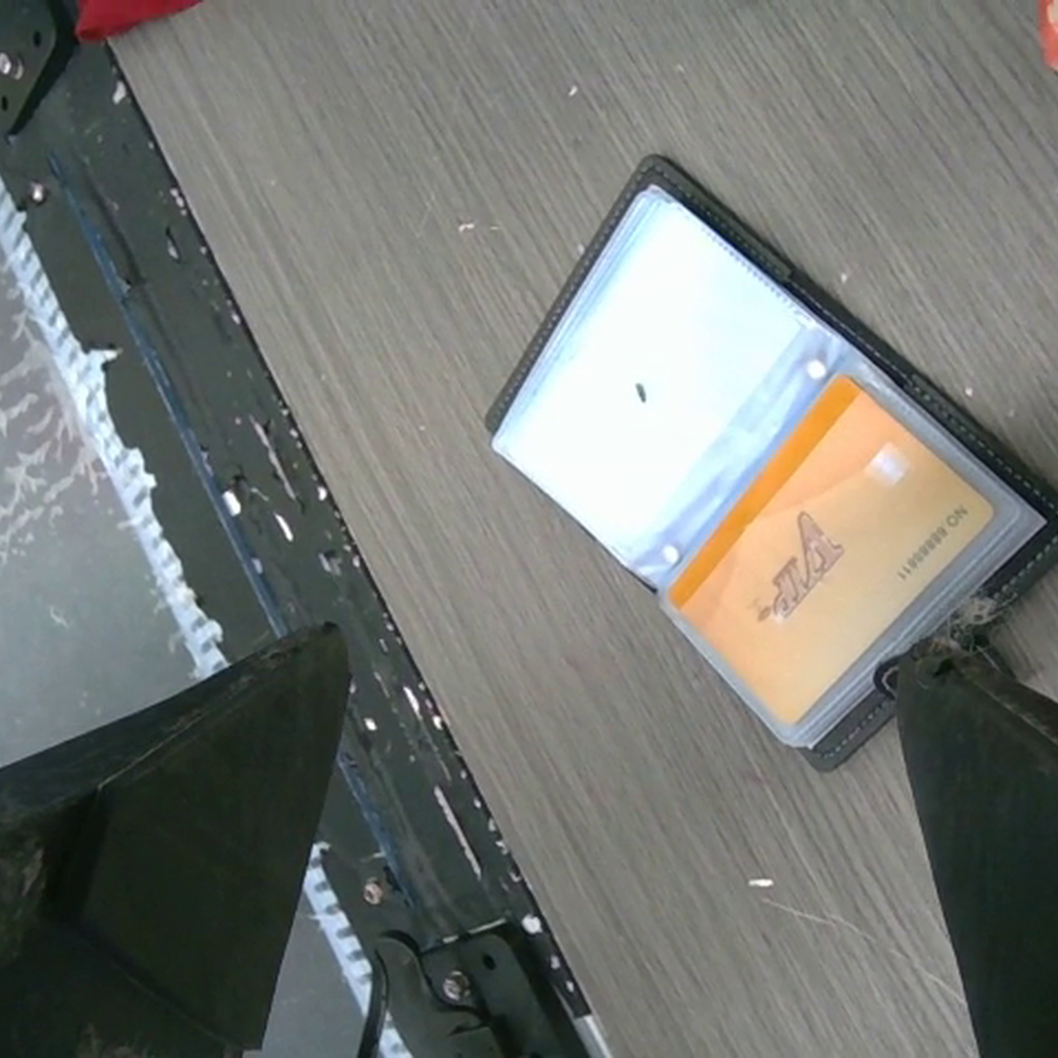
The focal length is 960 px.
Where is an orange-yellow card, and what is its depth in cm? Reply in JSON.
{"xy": [851, 519], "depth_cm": 25.0}
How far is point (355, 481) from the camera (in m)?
0.37
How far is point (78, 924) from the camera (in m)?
0.08
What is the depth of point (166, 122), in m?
0.39
